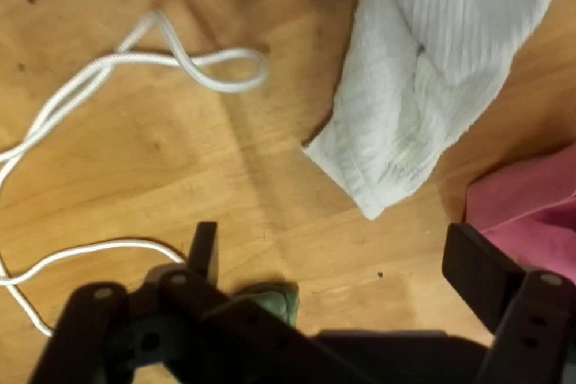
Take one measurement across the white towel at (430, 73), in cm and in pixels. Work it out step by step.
Real size: about 9.8 cm
Opposite edges: (353, 28), (486, 106)
Size in the image = sqrt((486 - 353)^2 + (106 - 28)^2) = 154 px
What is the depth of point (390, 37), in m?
0.246
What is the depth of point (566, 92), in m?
0.294
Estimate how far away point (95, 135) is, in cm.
31.5
